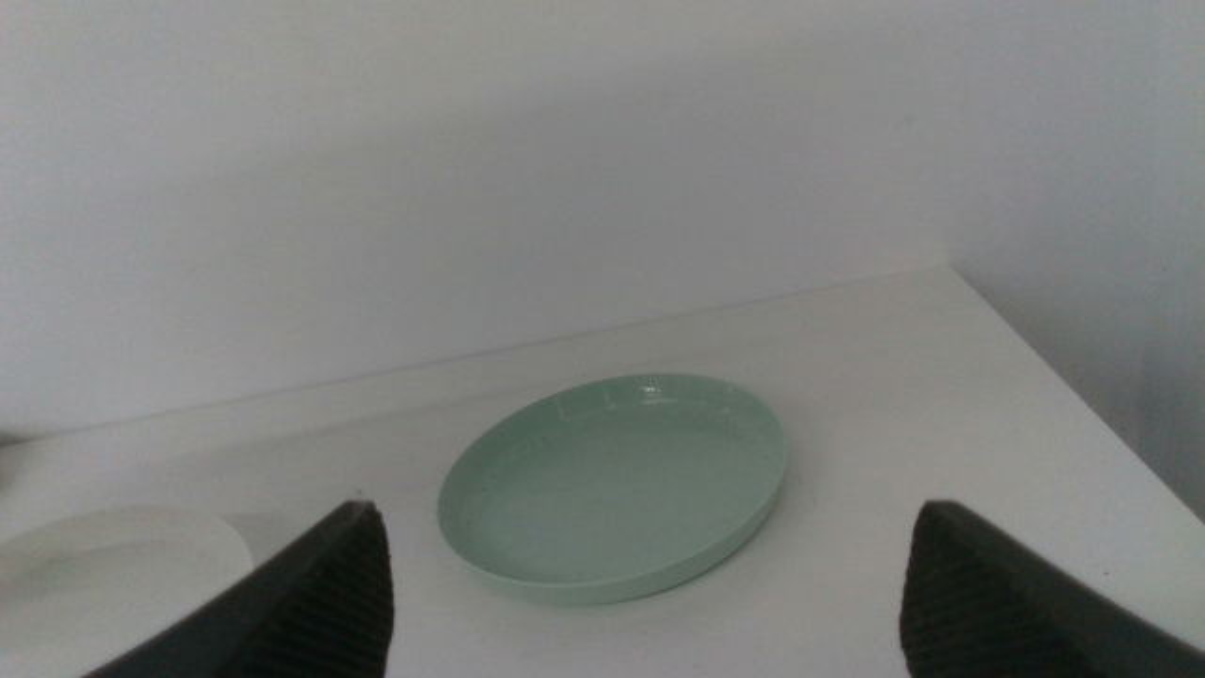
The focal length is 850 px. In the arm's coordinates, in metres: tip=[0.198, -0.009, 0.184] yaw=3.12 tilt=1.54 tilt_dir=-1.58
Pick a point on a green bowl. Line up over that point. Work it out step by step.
Green bowl: at (612, 488)
Where the gripper would land: below the picture
Gap right in the picture ≈ -0.037 m
Gap up in the picture ≈ 0.292 m
Picture right, in the arm's axes = (cos(yaw), sin(yaw)) = (cos(3.12), sin(3.12)) = (-1.000, 0.022)
Picture up, in the arm's axes = (-sin(yaw), cos(yaw)) = (-0.022, -1.000)
Move = gap right × picture right + gap up × picture up = -0.037 × (-1.000, 0.022) + 0.292 × (-0.022, -1.000) = (0.031, -0.293) m
Goal = tip + move = (0.198, -0.009) + (0.031, -0.293) = (0.229, -0.302) m
Length of the move = √(0.031² + (-0.293)²) = 0.295 m
Lined up to begin with (within 0.02 m)? 0.295 ≥ 0.02, so no
